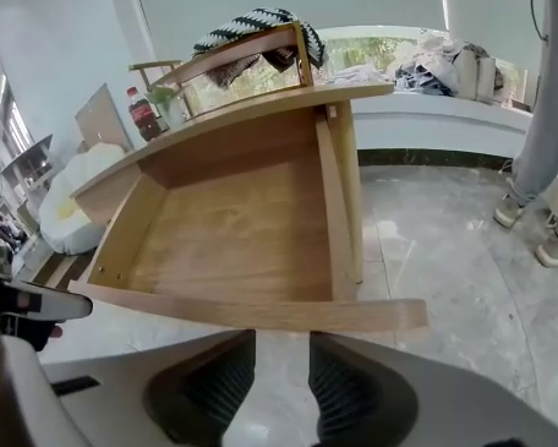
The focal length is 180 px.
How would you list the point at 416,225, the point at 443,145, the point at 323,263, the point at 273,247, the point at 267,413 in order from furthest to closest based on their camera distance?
the point at 443,145 → the point at 416,225 → the point at 267,413 → the point at 273,247 → the point at 323,263

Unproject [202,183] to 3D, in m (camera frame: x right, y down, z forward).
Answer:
(-0.145, -0.078, 0.338)

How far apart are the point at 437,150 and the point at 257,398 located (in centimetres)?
133.6

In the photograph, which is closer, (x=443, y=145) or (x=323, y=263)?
(x=323, y=263)

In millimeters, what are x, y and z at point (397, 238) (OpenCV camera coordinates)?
(404, 44, 562)

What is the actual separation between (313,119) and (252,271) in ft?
0.851

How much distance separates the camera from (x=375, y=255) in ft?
1.746

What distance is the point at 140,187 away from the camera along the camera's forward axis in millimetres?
300

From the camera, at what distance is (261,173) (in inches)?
12.01

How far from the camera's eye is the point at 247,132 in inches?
12.49

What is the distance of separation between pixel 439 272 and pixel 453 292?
0.236ft

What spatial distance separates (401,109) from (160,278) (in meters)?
1.131

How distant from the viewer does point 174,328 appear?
481mm

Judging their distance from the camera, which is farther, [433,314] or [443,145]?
[443,145]

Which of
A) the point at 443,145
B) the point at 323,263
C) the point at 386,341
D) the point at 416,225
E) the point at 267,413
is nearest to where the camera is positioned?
the point at 323,263

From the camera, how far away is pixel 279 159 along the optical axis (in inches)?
12.40

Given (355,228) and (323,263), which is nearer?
(323,263)

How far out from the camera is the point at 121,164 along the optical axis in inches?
11.45

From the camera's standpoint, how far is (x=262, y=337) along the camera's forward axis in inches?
16.39

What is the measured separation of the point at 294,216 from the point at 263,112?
138mm

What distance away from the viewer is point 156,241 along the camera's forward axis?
0.284 m

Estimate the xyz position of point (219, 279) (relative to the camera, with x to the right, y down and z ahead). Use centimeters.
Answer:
(-7.3, 6.7, 21.2)

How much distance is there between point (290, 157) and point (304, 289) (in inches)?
8.82
